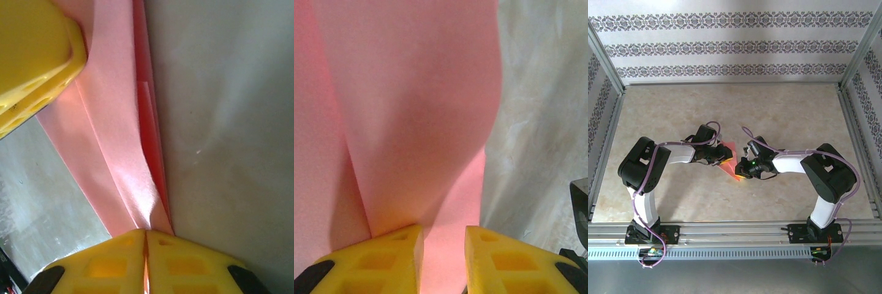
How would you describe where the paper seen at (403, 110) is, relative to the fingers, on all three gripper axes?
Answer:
0.012 metres left, 0.051 metres up and 0.001 metres back
